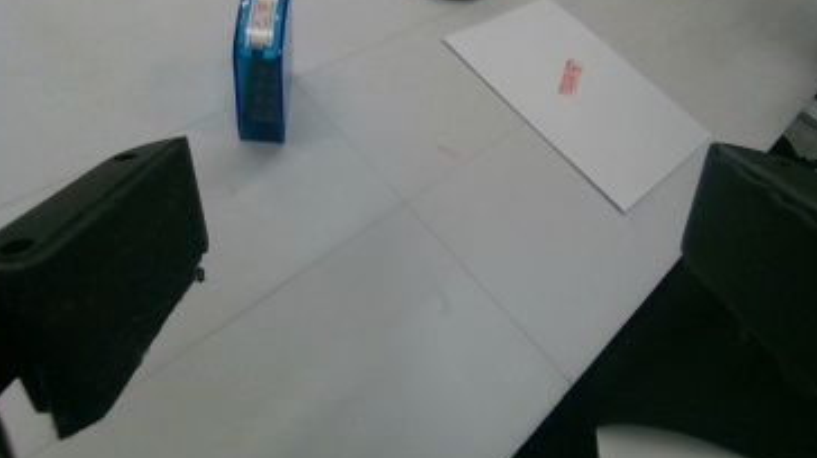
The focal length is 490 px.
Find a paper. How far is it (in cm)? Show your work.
Pixel: (607, 117)
Endpoints: (501, 16), (667, 174)
Apparent span = √((667 - 501)² + (174 - 16)²) = 229 px
Actual span ≈ 14.5 cm
Depth = focal length · actual span / apparent span = 490 · 14.5 / 229 = 31.0 cm
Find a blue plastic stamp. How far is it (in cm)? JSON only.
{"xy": [261, 50], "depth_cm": 19.5}
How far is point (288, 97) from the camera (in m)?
0.24
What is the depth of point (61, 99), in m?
0.22
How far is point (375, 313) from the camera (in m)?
0.20
